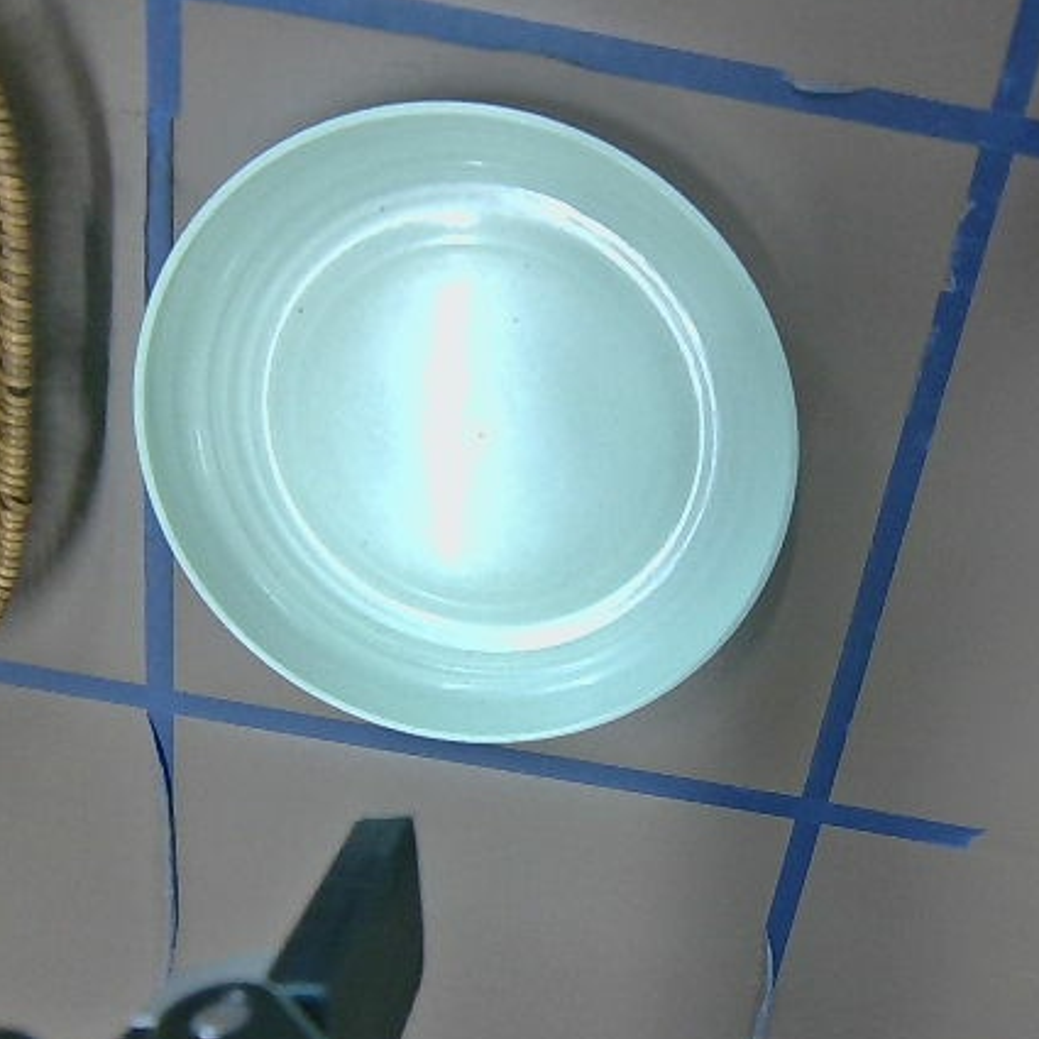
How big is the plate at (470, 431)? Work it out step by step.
True size ≈ 19.6 cm
Edges: (138, 421), (795, 421)
Size in pixels = 795 - 138 = 657 px
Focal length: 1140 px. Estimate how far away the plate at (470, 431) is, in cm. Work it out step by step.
Distance = focal length × true size / size in pixels = 1140 × 19.6 / 657 = 34.0 cm
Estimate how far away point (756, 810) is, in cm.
42.1
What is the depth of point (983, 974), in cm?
44.8
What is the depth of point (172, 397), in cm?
34.4
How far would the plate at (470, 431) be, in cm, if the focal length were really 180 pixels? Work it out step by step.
Distance = focal length × true size / size in pixels = 180 × 19.6 / 657 = 5.4 cm
